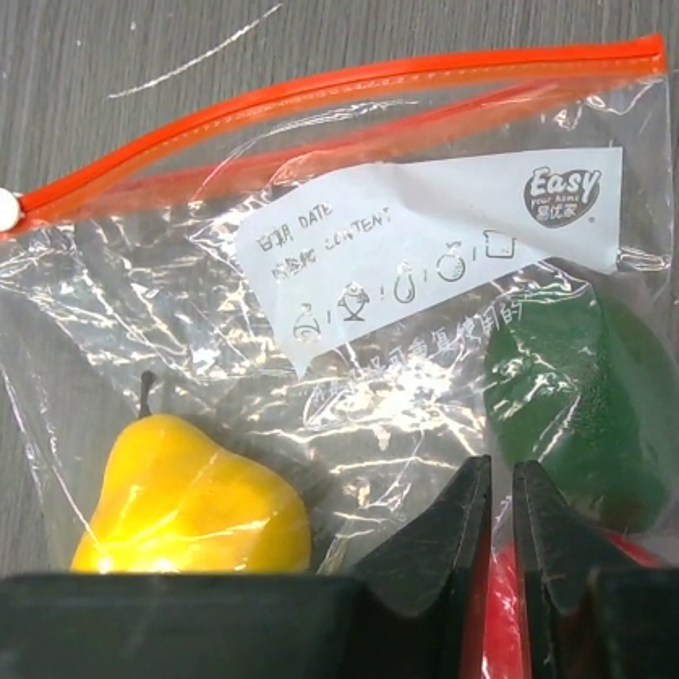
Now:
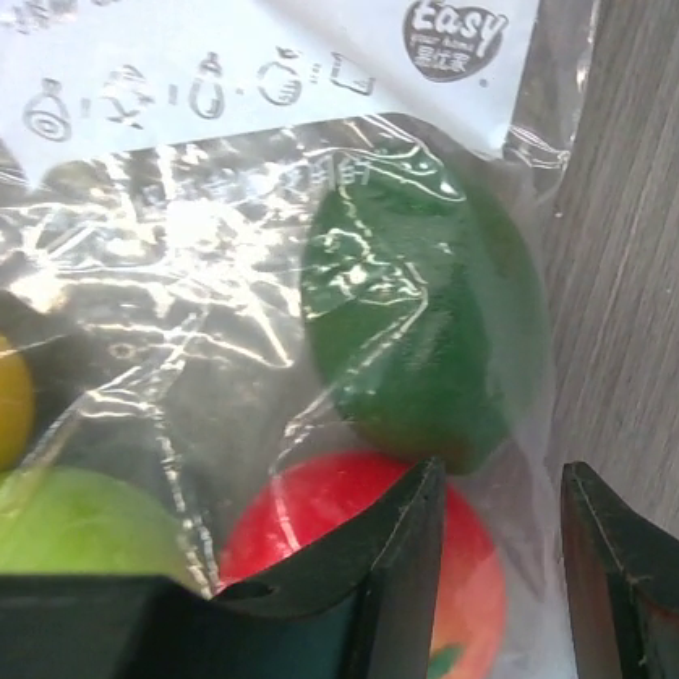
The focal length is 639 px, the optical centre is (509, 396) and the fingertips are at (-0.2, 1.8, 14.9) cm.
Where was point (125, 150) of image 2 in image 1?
[355, 338]
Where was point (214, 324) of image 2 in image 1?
[423, 448]
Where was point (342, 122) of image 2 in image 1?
[497, 280]
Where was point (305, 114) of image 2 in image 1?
[471, 282]
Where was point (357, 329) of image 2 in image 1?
[534, 426]
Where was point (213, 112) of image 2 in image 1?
[409, 298]
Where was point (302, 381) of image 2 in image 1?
[498, 476]
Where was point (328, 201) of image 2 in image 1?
[495, 338]
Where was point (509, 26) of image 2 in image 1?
[603, 176]
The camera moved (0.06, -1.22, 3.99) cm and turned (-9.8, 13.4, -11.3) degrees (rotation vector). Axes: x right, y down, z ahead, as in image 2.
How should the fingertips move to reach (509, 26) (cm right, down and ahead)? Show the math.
Same point in image 1: (603, 176)
Lens distortion: small
Corrected for the turn = (603, 176) rotated by (9.8, -13.4, 11.3) degrees = (510, 59)
Shift in y = 59 - 26 = 33 px
Pixels from centre = 59 - 396 = -337 px
Depth = (focal length × move down - pixels from centre × move ahead) / shift = (639 × (-1.22) - (-337) × 3.99) / 33 = (-779.58 - (-1344.63)) / 33 = 565.05 / 33 = 17.1 cm
Right of the camera = (x - centre x) × depth / focal length = (509 - 509) × 17.1 / 639 = 0.0 cm
Down from the camera = (y - centre y) × depth / focal length = (26 - 396) × 17.1 / 639 = -9.9 cm
From the fingertips = (right, down, depth) - fingertips = (0.0, -9.9, 17.1) - (-0.2, 1.8, 14.9) = (0.2, -11.7, 2.2) cm
Between the fingers? no
